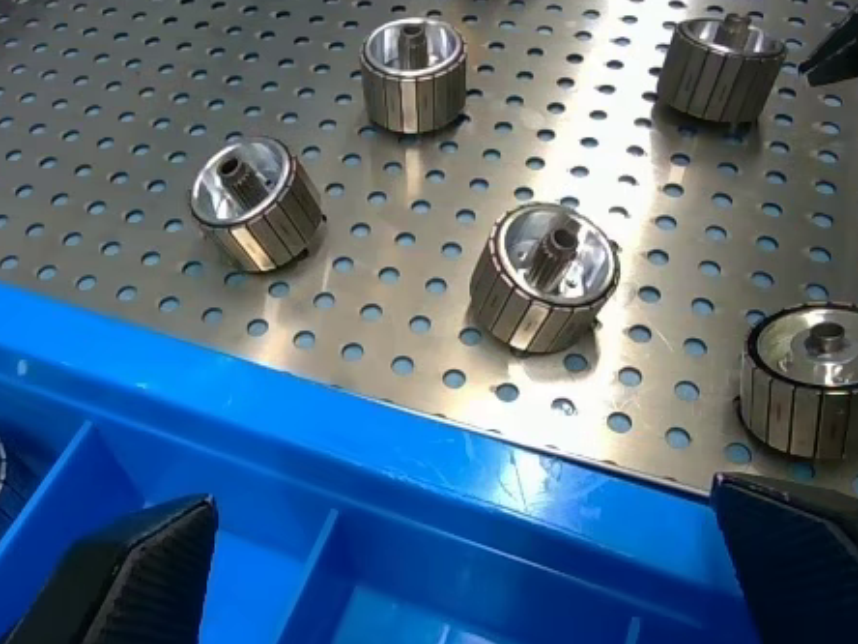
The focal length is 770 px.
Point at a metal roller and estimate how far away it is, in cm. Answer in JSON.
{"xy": [824, 366], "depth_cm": 19.4}
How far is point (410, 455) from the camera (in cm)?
12.8
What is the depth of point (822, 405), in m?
0.189
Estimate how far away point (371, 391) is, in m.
0.224
